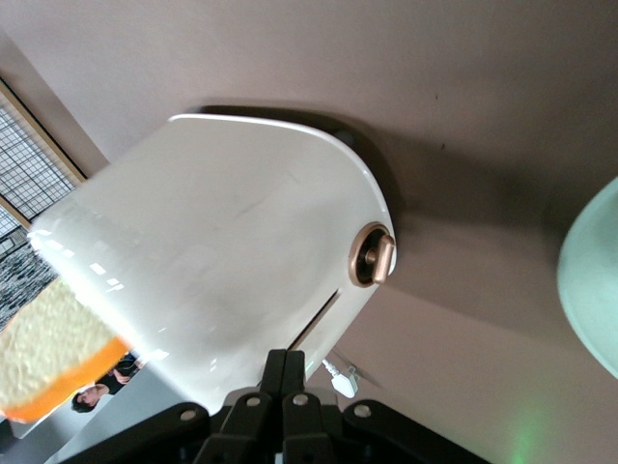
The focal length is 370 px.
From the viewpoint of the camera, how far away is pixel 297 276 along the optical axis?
0.184 meters

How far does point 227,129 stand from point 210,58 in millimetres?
55

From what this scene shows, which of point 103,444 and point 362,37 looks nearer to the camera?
point 103,444

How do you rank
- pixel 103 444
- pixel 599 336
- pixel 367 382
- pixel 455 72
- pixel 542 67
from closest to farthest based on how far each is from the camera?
pixel 103 444, pixel 542 67, pixel 455 72, pixel 599 336, pixel 367 382

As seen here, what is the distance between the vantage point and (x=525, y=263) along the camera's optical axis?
0.677ft

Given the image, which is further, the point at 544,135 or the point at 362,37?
the point at 362,37

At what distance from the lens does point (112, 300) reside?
170mm

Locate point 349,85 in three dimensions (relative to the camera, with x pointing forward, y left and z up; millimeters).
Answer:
(200, -19, 79)

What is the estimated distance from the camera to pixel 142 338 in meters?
0.159

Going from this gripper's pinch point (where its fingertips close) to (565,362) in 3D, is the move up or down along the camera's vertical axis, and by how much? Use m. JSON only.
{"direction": "down", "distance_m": 0.031}

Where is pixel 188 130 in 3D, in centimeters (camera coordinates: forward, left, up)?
(26.8, 9.0, 7.4)

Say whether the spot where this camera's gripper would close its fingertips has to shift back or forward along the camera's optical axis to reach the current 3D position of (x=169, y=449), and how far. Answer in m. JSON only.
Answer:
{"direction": "back", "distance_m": 0.061}

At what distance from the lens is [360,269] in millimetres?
212

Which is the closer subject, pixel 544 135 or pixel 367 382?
pixel 544 135

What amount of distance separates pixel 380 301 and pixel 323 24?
0.786ft

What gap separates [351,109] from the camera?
21.0 cm

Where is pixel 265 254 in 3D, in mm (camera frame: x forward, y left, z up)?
(175, 23, -10)

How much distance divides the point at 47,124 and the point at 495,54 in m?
0.830

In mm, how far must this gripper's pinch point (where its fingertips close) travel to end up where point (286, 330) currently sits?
29

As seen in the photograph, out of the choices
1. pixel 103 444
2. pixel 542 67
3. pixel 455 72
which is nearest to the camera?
pixel 103 444

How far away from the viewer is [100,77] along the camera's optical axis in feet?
1.316

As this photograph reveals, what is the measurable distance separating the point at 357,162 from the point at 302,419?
0.466 ft

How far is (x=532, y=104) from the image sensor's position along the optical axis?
0.486ft

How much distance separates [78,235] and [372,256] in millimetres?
165

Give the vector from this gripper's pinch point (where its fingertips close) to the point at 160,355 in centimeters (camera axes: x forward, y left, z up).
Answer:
(0.2, 5.5, 0.1)

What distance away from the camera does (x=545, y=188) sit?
16.9 centimetres

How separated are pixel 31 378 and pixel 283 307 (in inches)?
5.86
